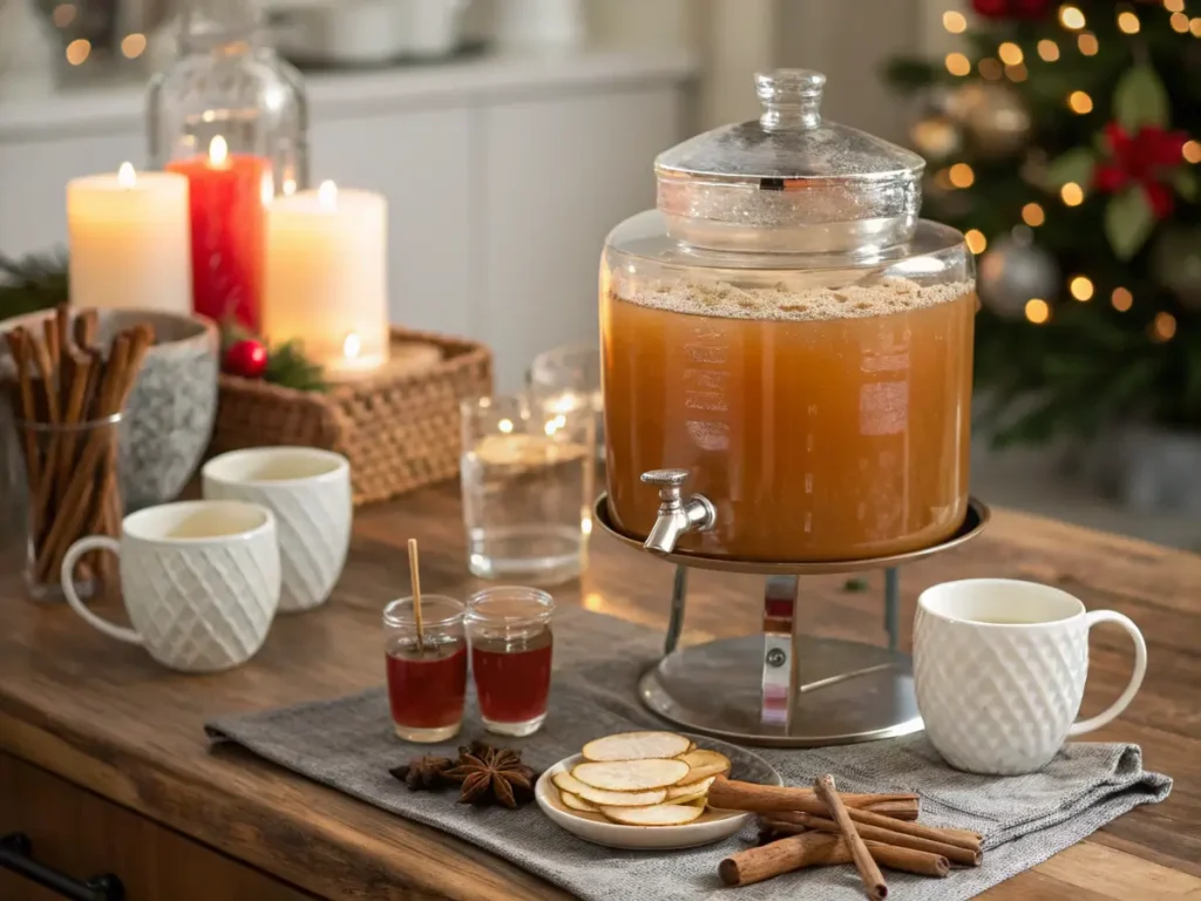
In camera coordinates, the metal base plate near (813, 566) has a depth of 1.50 m.
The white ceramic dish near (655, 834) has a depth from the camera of 1.39 m.
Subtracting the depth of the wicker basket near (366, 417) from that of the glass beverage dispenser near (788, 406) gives -0.46 m.
